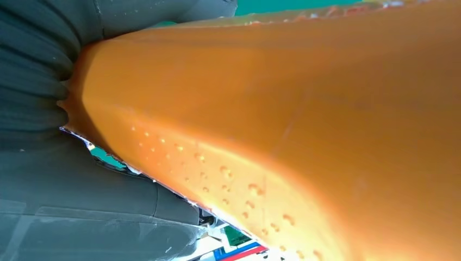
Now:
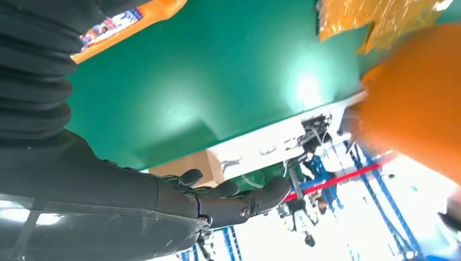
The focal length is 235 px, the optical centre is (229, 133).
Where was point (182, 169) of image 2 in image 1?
hidden
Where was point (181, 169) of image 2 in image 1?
hidden
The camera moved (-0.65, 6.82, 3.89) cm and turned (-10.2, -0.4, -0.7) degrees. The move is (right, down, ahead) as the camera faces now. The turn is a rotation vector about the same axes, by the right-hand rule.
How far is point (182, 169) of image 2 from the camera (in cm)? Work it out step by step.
Match in image 1: hidden, so can't triangulate
Estimated depth ~ 77.0 cm
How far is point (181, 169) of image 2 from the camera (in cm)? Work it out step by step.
Match in image 1: hidden, so can't triangulate
Estimated depth ~ 76.9 cm
